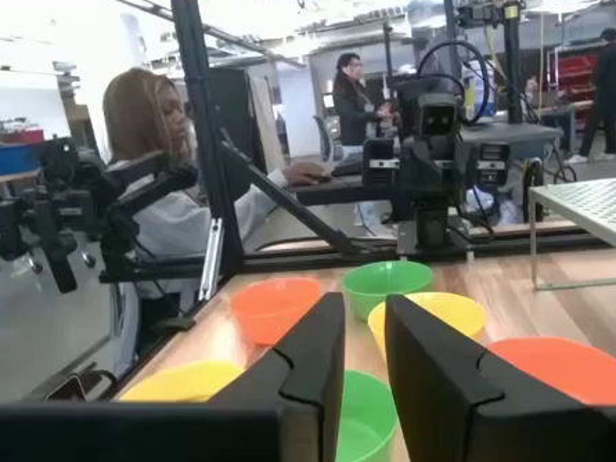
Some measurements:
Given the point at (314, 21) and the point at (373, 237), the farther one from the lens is the point at (314, 21).
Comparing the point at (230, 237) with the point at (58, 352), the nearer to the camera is the point at (230, 237).
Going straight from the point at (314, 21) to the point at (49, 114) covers 8 ft.
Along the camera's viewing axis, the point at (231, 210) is 3 ft out.
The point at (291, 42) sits 14 ft from the camera.
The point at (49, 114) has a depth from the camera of 13 ft.
